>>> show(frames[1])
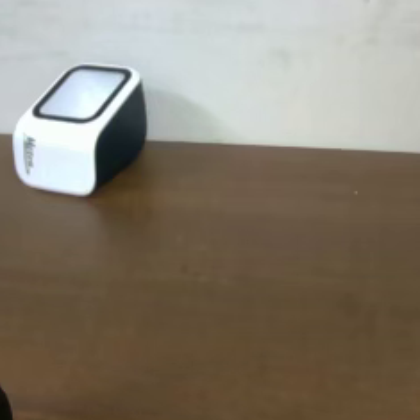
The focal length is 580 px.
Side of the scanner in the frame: left.
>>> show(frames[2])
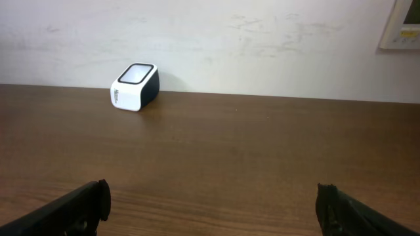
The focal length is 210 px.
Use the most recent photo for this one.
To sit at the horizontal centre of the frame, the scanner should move right.
